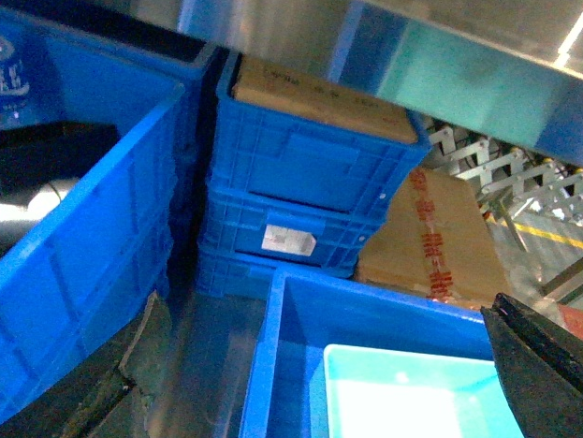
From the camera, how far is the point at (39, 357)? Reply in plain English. Looks like 13.8 in.
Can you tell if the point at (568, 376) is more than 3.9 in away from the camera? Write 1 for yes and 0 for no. 0
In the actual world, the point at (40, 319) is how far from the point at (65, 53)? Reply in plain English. Estimated: 14.2 in.
